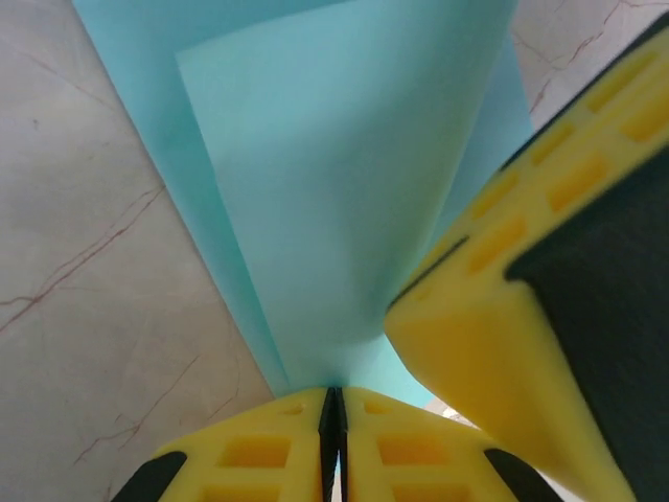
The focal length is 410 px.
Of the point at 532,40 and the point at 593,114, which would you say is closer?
the point at 593,114

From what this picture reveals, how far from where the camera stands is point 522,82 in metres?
0.109

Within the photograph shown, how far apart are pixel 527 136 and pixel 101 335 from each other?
0.368 ft

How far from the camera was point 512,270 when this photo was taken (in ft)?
0.146

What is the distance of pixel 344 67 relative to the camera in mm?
86

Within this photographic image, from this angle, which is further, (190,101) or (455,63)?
(455,63)

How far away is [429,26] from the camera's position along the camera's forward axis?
3.66 inches

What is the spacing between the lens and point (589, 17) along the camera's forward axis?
0.385 feet

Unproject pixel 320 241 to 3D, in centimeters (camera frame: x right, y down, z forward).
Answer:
(-0.2, -0.2, 8.8)

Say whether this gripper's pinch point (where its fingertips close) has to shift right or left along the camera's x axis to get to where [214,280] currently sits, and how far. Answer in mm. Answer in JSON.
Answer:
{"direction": "left", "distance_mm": 23}

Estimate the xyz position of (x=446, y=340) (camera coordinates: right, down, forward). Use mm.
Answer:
(17, 13, 58)

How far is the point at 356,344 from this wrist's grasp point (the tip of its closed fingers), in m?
0.015

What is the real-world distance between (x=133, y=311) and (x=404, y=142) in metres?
0.067

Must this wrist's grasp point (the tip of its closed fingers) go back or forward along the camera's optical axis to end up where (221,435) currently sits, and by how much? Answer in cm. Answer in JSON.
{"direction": "back", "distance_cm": 2.5}

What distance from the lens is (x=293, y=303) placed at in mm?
86

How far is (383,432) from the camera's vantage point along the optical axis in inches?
2.67

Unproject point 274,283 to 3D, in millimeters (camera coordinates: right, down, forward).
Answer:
(-11, 6, 84)

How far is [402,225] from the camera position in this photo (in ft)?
0.316

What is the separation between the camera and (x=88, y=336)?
71 millimetres

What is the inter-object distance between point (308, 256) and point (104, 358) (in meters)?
0.043

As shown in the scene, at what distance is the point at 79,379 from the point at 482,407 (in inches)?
2.64

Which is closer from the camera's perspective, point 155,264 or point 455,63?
point 155,264

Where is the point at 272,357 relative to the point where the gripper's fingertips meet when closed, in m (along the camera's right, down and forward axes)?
(-0.013, -0.013, -0.006)

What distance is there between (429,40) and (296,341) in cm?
7.4

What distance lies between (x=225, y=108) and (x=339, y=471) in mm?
83
